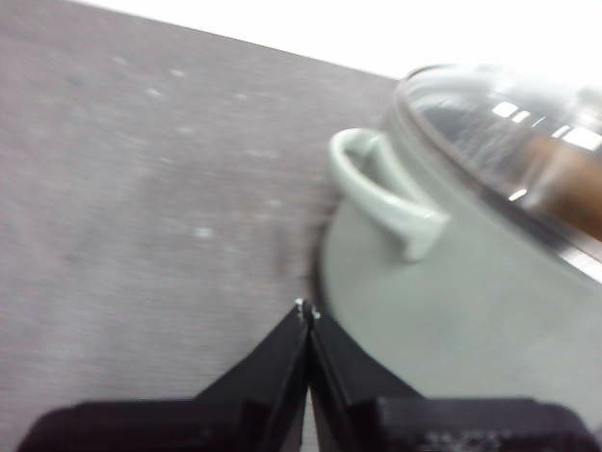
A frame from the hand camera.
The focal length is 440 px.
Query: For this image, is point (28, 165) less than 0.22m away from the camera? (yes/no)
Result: No
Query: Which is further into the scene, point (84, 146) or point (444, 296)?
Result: Point (84, 146)
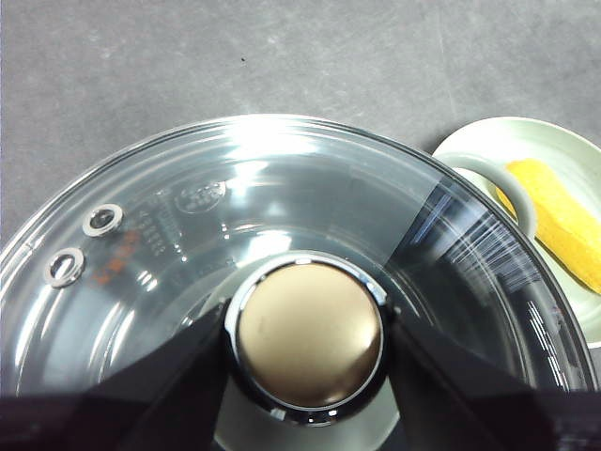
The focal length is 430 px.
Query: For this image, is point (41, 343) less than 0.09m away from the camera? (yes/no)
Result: No
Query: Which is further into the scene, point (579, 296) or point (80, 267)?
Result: Point (579, 296)
